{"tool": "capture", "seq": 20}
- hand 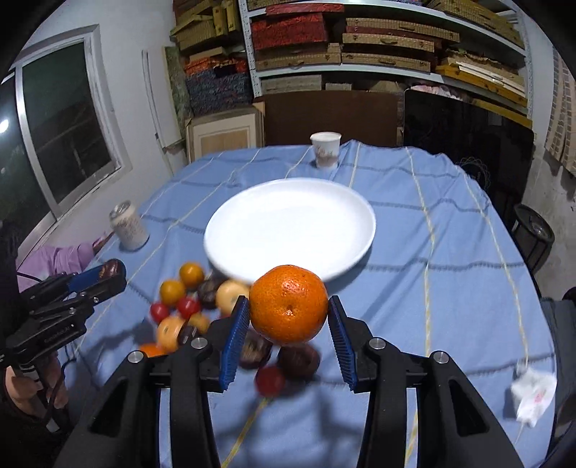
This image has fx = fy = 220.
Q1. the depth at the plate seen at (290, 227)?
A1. 35.8 cm.

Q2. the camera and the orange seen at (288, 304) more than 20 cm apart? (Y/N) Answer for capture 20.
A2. N.

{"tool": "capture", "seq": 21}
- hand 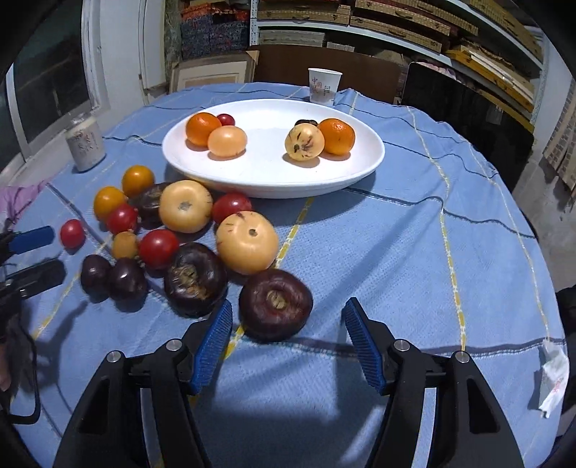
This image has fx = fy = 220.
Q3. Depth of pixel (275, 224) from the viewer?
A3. 17.9 cm.

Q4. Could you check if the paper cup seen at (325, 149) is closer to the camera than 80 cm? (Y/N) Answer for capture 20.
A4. Y.

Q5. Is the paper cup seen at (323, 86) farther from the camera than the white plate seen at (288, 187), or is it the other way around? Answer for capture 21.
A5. The paper cup.

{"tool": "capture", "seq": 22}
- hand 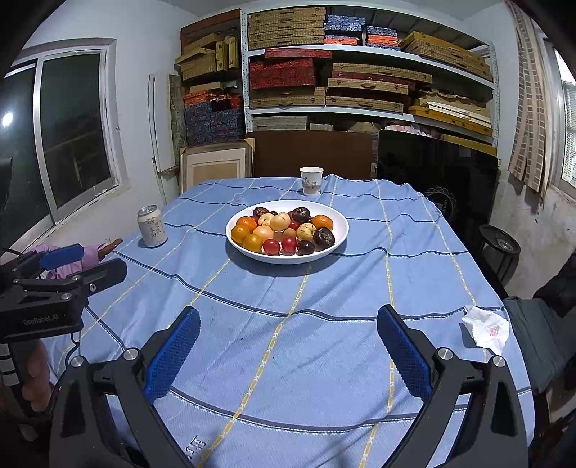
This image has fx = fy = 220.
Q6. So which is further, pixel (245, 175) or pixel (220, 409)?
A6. Pixel (245, 175).

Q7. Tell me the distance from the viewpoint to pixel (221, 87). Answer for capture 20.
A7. 125.5 cm.

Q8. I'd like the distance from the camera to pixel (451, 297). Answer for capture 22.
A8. 29.1 cm.

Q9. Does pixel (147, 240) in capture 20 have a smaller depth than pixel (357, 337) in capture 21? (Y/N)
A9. N.

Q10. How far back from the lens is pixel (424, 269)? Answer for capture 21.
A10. 15.8 cm.

